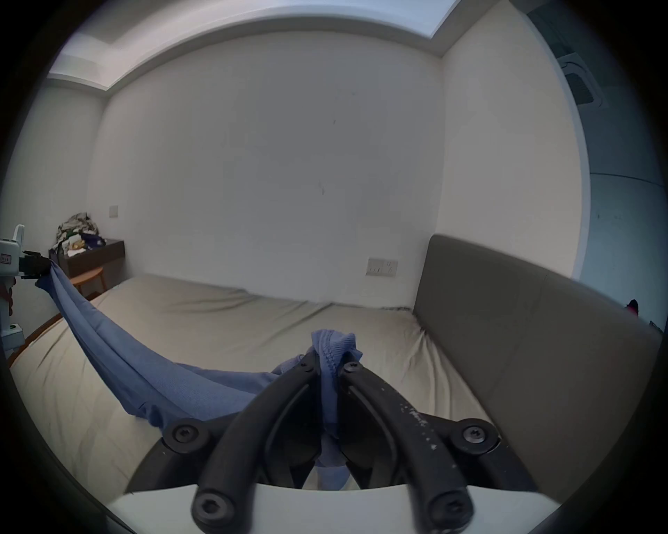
point (x=373, y=178) distance from viewpoint (mm): 967
depth to point (x=445, y=321) (mm): 775
point (x=241, y=236) vs point (x=499, y=355) depth delta (mm): 612
point (x=279, y=247) / point (x=499, y=355) distance (mm): 1099
